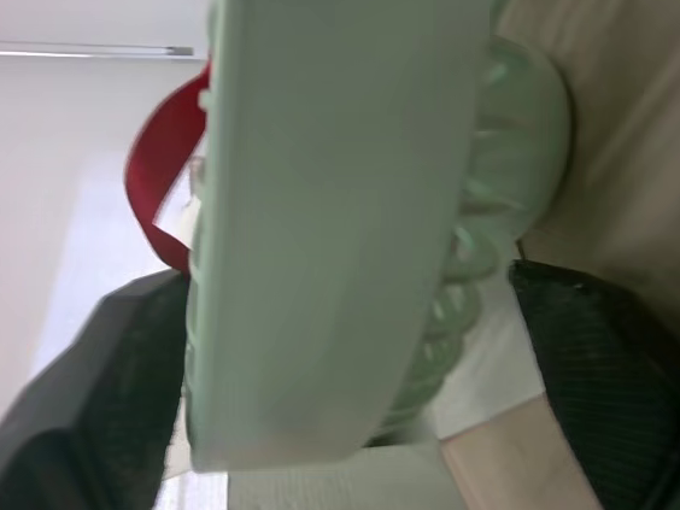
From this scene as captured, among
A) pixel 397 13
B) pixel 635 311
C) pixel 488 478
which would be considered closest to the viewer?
pixel 397 13

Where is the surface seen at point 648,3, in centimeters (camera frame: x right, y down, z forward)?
(5.5, -4.5, 8.3)

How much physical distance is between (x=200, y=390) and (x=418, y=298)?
32 mm

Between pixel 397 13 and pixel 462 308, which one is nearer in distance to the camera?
pixel 397 13

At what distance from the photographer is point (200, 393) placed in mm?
66

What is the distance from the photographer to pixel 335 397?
66 millimetres

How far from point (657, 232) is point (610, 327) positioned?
0.03 m

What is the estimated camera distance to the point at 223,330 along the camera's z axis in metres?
0.06

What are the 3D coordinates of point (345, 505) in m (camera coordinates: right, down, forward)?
(0.002, 0.078, 0.148)

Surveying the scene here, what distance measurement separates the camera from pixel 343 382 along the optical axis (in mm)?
65

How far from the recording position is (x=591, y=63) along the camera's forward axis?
0.319ft

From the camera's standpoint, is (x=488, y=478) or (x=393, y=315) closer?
(x=393, y=315)

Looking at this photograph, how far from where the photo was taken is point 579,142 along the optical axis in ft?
0.33

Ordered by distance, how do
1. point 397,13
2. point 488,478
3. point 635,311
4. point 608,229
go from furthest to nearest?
point 488,478 → point 608,229 → point 635,311 → point 397,13

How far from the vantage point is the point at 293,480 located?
0.15 m

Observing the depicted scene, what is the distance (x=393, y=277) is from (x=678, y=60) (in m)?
0.06

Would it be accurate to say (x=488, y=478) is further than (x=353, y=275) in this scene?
Yes

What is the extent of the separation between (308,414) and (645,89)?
8.1 centimetres

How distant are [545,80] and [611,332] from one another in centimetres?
5.2

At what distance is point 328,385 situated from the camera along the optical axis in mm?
65

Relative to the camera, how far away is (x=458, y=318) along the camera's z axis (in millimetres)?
79

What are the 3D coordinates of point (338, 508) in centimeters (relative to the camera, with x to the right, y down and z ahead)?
(-0.1, 7.8, 14.7)

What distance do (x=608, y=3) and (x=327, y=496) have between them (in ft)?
0.49
